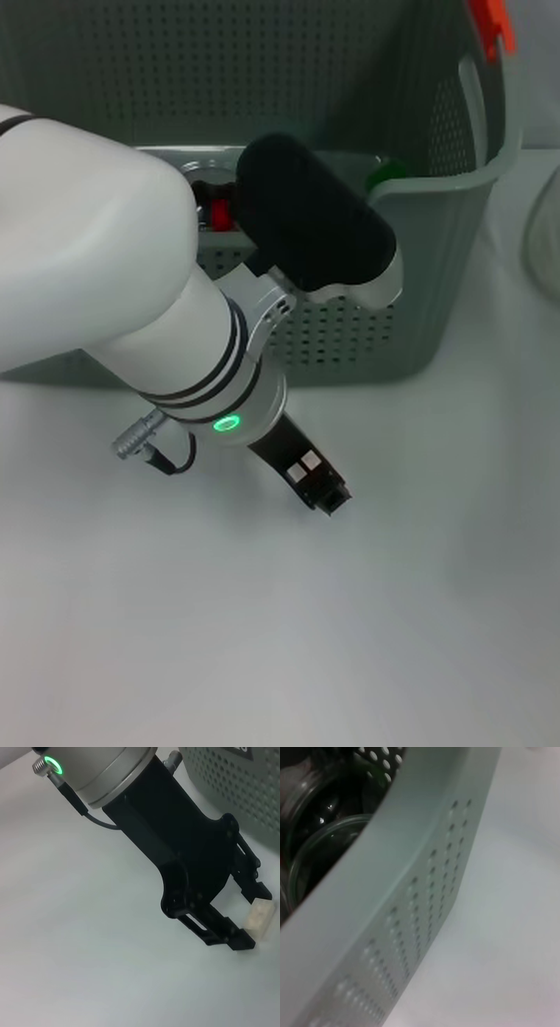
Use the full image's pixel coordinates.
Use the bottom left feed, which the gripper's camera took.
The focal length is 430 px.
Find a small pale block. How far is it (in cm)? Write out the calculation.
Pixel: (259, 918)
Endpoints: (247, 914), (270, 923)
Span in the image = √((270 - 247)² + (923 - 914)²) = 25 px
Real span ≈ 1.9 cm
Depth = focal length × real span / span in the image = 430 × 1.9 / 25 = 32.7 cm
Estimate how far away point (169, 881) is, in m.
0.277
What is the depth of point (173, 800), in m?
0.257
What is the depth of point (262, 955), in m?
0.326
